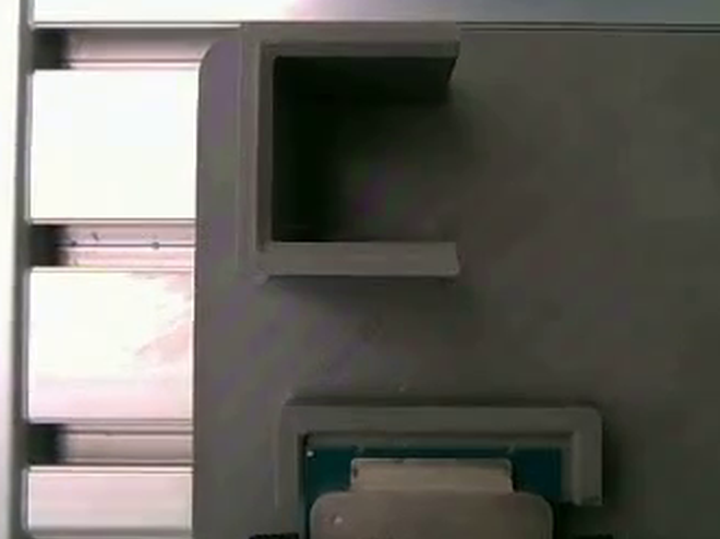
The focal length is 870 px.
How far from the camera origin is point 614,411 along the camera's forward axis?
0.167 meters

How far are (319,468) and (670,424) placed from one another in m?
0.068

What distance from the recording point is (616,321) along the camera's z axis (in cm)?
16.7

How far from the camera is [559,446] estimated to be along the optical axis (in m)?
0.156

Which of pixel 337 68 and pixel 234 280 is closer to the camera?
pixel 337 68

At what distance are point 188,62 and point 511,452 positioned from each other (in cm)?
10.0

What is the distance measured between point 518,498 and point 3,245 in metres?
0.111

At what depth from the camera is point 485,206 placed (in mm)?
167

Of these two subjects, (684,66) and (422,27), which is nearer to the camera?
(422,27)

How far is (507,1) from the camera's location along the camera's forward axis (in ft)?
0.565

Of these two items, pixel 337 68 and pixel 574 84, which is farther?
pixel 574 84

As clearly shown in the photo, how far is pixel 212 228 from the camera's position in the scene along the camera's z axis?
16.9 cm

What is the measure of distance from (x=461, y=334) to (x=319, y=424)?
0.107 ft

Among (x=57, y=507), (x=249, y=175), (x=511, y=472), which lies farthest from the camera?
(x=57, y=507)

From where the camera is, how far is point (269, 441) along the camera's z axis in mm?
168

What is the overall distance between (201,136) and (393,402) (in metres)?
0.064

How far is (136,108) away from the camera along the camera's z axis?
6.87 inches

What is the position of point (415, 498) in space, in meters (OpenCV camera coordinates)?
(0.010, 0.040, 0.152)

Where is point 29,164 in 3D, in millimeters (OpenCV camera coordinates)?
(-67, -21, 176)

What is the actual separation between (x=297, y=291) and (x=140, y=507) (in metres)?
0.054

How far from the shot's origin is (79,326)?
0.176 m

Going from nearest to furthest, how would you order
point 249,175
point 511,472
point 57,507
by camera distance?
1. point 249,175
2. point 511,472
3. point 57,507

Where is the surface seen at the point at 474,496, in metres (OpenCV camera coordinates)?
(0.020, 0.039, 0.153)
